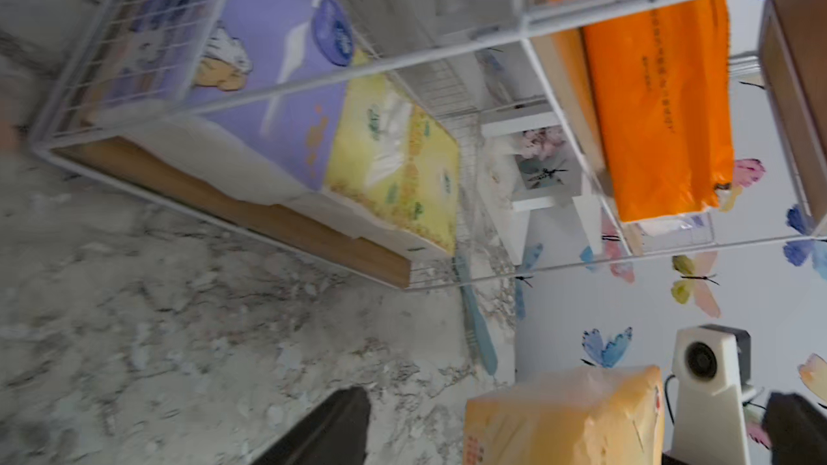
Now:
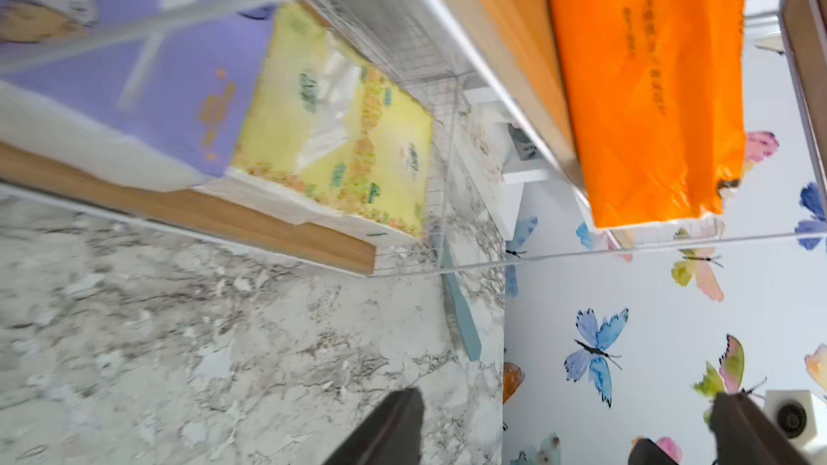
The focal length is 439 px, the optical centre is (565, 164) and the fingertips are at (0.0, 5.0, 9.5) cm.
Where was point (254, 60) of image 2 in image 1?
[338, 99]
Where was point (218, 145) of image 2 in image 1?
[316, 165]
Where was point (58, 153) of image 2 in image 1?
[202, 172]
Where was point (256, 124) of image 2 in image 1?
[338, 150]
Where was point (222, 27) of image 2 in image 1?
[321, 73]
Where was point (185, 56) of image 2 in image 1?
[298, 96]
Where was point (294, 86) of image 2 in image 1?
[364, 119]
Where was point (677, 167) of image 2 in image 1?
[684, 172]
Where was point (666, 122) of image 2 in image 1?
[674, 138]
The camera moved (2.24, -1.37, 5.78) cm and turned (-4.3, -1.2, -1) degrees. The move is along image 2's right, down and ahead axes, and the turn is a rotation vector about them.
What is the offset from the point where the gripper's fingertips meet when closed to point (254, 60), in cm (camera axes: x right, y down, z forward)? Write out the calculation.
Match in image 1: (338, 99)
Lens distortion: small
With the camera's turn undone = (338, 99) rotated by (4.3, 1.2, 1) degrees = (348, 62)
Parallax in x = 348 - 254 = 94 px
Pixels from centre = 348 - 565 = -217 px
Depth = (focal length * move right - pixels from centre * move ahead) / parallax = (439 * 2.24 - (-217) * 5.78) / 94 = (983.36 - (-1254.26)) / 94 = 2237.62 / 94 = 23.8 cm
Right of the camera: about -17.0 cm
Down from the camera: about -5.3 cm
Offset = (right, down, depth) - fingertips = (-17.0, -5.3, 23.8) - (0.0, 5.0, 9.5) = (-17.0, -10.3, 14.3) cm
Between the fingers? no
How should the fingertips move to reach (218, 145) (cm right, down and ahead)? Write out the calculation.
Match in image 1: (316, 165)
Lens distortion: small
With the camera's turn undone = (316, 165) rotated by (4.3, 1.2, 1) degrees = (328, 128)
Parallax in x = 328 - 218 = 110 px
Pixels from centre = 328 - 565 = -237 px
Depth = (focal length * move right - pixels from centre * move ahead) / parallax = (439 * 2.24 - (-237) * 5.78) / 110 = (983.36 - (-1369.86)) / 110 = 2353.22 / 110 = 21.4 cm
Right of the camera = (x - centre x) * depth / focal length = (218 - 565) * 21.4 / 439 = -16.9 cm
Down from the camera = (y - centre y) * depth / focal length = (145 - 164) * 21.4 / 439 = -0.9 cm
Offset = (right, down, depth) - fingertips = (-16.9, -0.9, 21.4) - (0.0, 5.0, 9.5) = (-16.9, -5.9, 11.9) cm
Between the fingers? no
